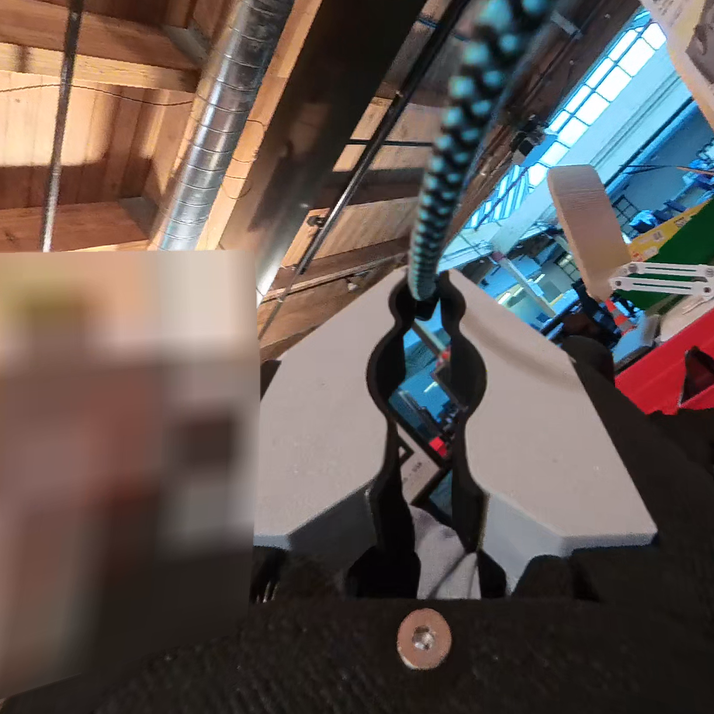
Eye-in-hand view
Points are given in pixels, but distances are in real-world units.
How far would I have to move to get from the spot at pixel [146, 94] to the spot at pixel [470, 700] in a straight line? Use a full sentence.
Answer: The spot at pixel [146, 94] and the spot at pixel [470, 700] are 3421 mm apart.
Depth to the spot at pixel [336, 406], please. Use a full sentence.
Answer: Relative to the camera, the spot at pixel [336, 406] sits at a depth of 88 mm.
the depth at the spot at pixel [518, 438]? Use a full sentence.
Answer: Relative to the camera, the spot at pixel [518, 438] sits at a depth of 77 mm.
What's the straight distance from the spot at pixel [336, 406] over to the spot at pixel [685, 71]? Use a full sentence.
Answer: As the crow flies, the spot at pixel [336, 406] to the spot at pixel [685, 71] is 628 mm.
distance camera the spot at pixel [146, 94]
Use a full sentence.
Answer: The camera depth at the spot at pixel [146, 94] is 2835 mm.
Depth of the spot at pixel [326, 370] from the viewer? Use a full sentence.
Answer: From the lens, the spot at pixel [326, 370] is about 97 mm away.
